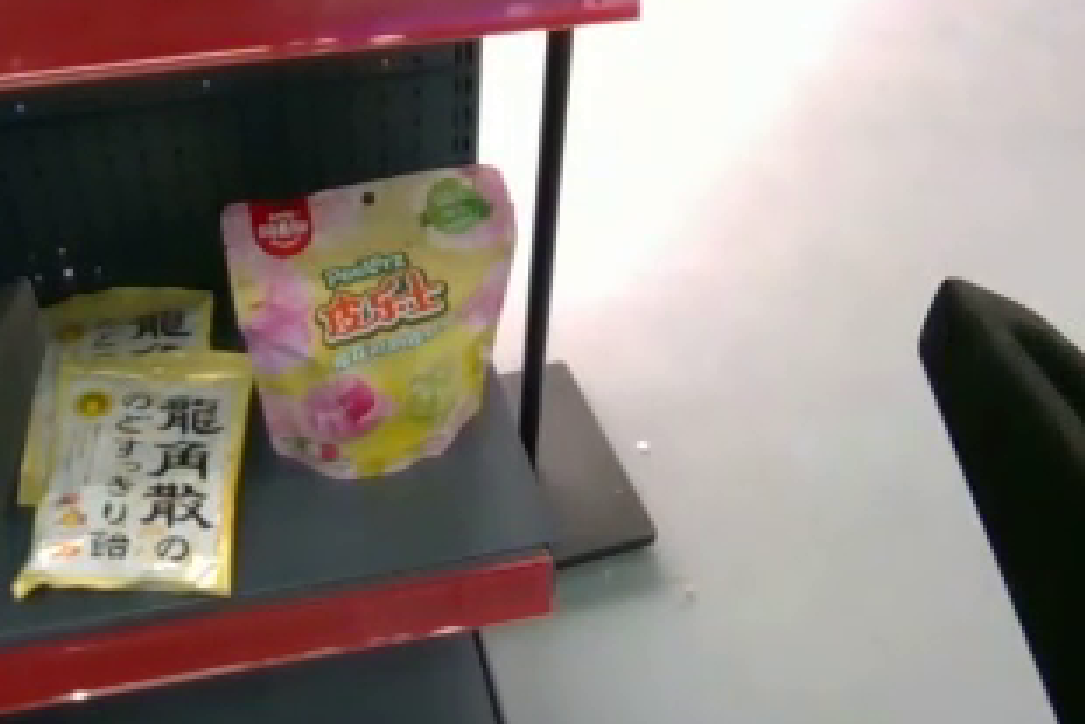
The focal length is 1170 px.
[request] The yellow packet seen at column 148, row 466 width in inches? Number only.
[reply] 4.8
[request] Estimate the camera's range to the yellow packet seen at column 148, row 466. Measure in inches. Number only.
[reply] 30.5
